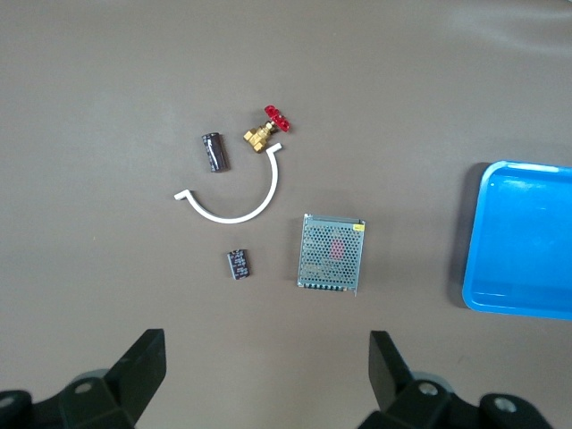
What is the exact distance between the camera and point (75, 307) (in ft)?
2.042

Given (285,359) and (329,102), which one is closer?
(329,102)

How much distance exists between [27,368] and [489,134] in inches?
36.75

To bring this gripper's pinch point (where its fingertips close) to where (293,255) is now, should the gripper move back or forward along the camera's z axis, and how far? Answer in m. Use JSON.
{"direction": "forward", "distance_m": 0.453}

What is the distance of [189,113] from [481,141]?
50.7cm

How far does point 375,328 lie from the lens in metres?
0.636

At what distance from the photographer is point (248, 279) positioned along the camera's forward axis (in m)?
0.622

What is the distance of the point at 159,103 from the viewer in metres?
0.584

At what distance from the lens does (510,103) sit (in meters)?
0.592

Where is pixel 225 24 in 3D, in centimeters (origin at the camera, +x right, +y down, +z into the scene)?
(-10.5, -32.2, 57.1)

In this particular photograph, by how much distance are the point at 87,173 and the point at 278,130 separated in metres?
0.339

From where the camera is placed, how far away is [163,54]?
575 mm

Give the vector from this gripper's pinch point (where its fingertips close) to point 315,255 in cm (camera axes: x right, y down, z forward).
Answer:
(5.4, -0.1, 41.6)

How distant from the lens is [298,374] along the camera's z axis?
0.644 m

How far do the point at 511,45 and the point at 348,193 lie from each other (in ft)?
1.219

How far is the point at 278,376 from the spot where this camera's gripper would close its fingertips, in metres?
0.534

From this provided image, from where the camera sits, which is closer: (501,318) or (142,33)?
(142,33)

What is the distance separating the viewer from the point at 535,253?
0.622 meters

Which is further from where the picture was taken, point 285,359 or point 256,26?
point 285,359

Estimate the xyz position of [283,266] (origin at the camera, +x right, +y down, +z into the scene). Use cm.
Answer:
(-0.9, 8.6, 62.0)

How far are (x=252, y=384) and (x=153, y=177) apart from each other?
0.420 m

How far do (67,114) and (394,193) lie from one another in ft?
1.894

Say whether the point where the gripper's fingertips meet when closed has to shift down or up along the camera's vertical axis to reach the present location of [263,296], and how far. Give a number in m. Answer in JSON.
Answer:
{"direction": "down", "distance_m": 0.078}

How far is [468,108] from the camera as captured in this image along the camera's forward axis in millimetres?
592

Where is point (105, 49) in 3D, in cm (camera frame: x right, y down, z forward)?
(-30.5, -28.1, 57.2)
